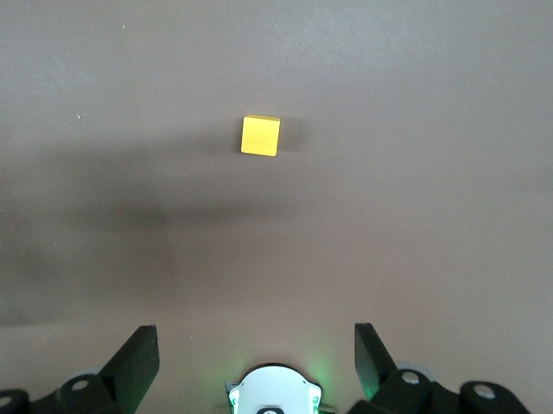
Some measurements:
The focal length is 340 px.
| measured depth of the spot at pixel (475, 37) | 45.2 cm |
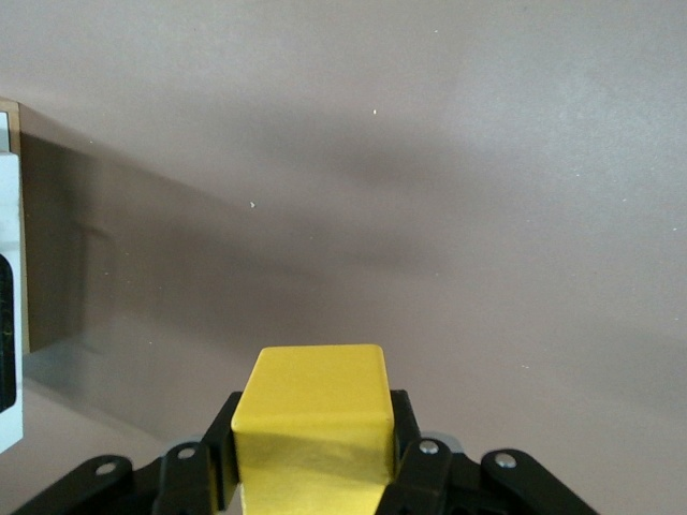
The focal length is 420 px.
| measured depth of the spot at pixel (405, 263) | 38.7 cm |
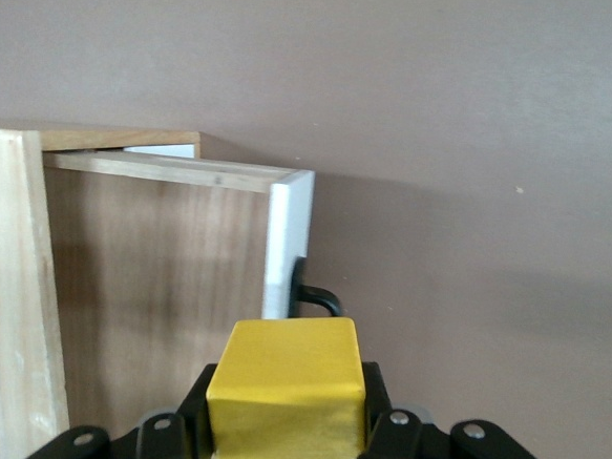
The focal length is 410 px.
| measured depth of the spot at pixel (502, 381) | 40.2 cm |
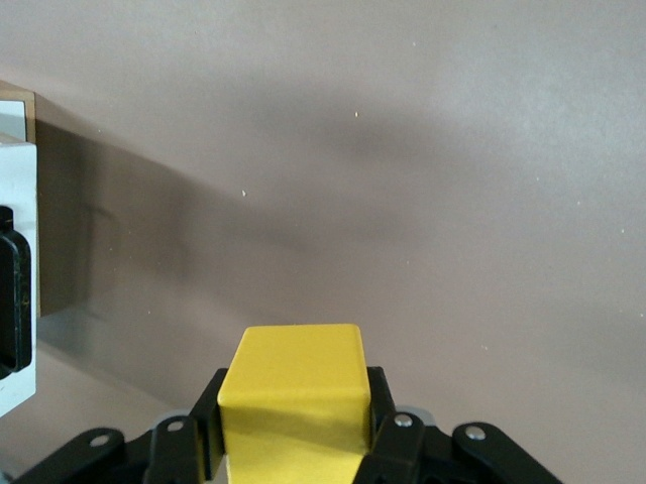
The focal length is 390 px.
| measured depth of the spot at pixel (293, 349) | 14.7 cm |
